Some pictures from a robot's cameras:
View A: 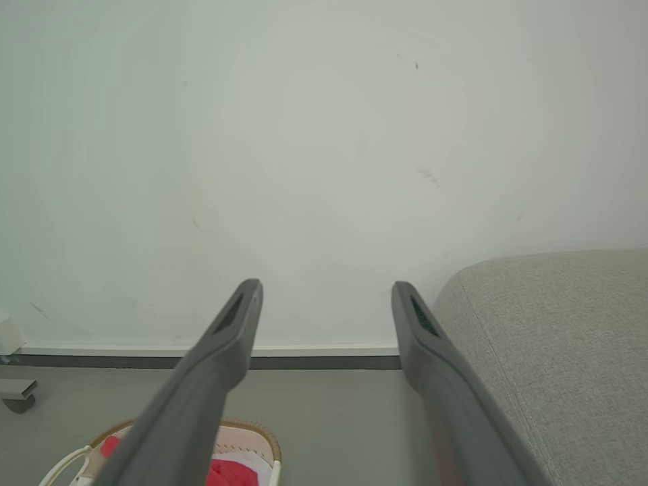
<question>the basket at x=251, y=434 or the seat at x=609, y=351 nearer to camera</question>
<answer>The seat</answer>
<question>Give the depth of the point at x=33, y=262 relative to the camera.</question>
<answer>72.2 cm</answer>
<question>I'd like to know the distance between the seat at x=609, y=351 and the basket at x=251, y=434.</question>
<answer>44.9 cm</answer>
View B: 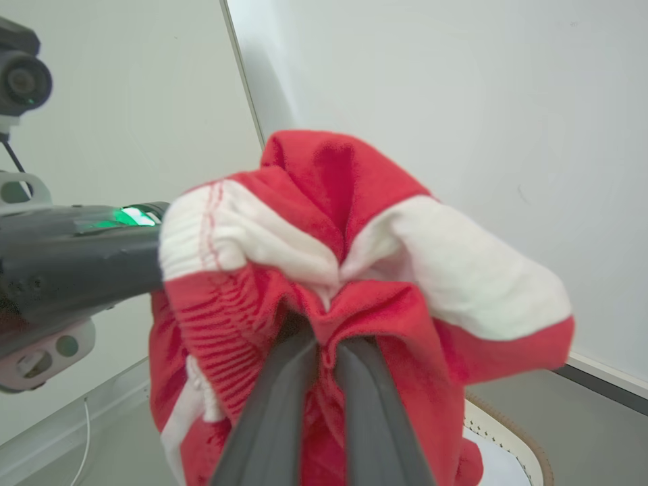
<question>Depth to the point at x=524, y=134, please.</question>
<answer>52.4 cm</answer>
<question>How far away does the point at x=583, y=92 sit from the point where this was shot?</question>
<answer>43.7 cm</answer>
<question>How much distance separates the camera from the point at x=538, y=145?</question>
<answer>51.4 cm</answer>
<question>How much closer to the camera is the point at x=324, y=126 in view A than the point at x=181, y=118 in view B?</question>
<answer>13.0 cm</answer>
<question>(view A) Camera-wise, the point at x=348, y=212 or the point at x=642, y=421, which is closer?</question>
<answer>The point at x=642, y=421</answer>
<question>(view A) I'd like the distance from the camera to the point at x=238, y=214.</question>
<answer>62.1 cm</answer>
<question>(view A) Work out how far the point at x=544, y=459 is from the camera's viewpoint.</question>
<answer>21.3 cm</answer>
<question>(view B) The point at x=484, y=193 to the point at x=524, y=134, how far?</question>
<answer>13.0 cm</answer>
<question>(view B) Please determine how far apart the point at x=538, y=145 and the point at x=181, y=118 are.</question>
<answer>64.7 cm</answer>
